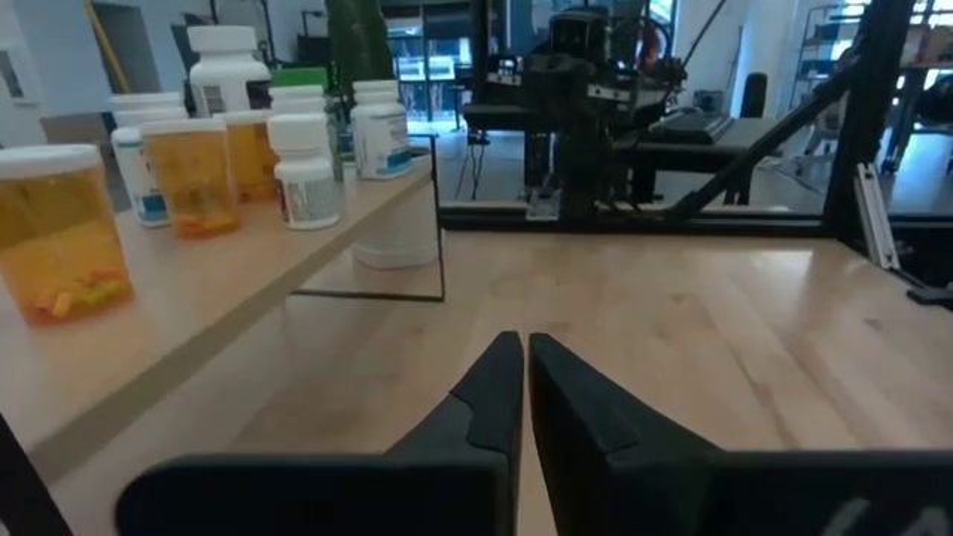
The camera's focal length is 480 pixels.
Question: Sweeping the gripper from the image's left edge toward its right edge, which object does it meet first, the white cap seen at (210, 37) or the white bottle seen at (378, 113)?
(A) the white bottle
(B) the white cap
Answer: (B)

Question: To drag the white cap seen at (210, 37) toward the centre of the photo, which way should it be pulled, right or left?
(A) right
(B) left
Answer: (A)

